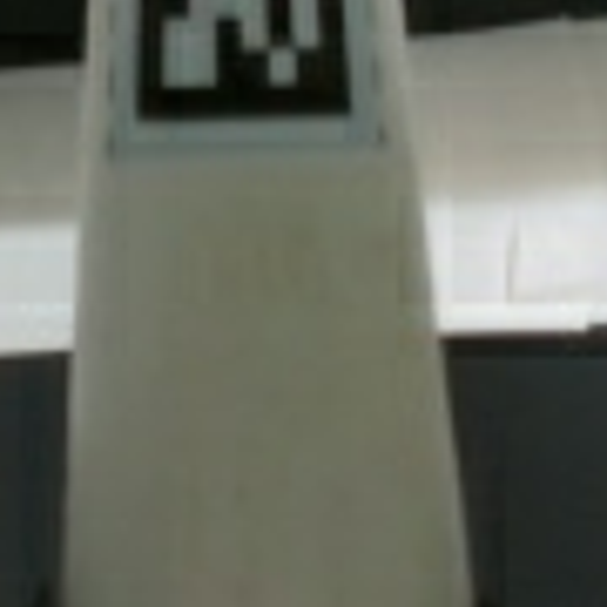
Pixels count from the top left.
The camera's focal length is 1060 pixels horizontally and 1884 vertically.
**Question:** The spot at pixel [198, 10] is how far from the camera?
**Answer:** 0.089 m

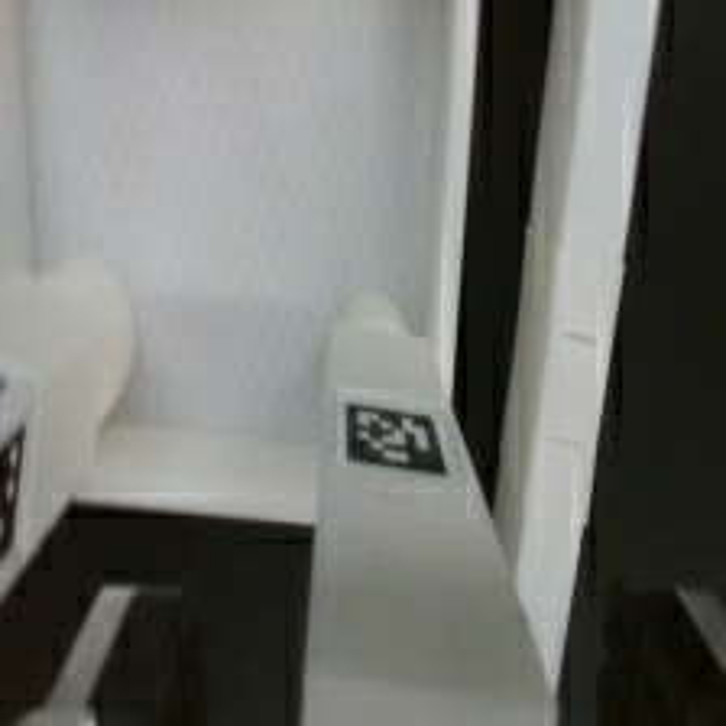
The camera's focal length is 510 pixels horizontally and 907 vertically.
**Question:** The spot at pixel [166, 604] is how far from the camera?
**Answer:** 0.080 m

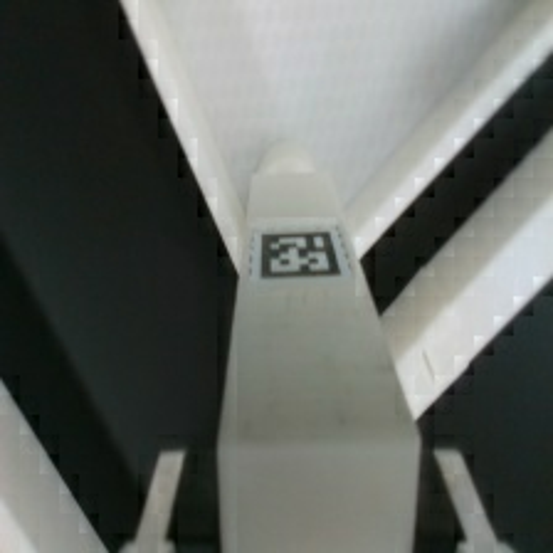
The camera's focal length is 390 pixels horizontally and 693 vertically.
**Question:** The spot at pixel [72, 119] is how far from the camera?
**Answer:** 0.186 m

